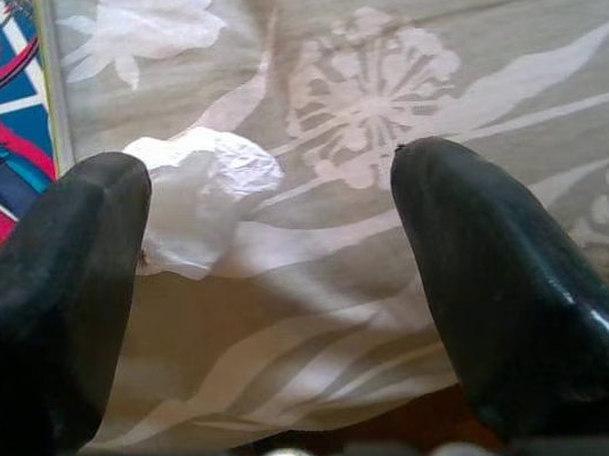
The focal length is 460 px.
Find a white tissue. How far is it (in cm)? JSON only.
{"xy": [212, 177], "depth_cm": 12.1}
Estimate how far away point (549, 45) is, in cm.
12.8
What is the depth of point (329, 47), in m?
0.129
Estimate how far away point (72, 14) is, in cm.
12.6
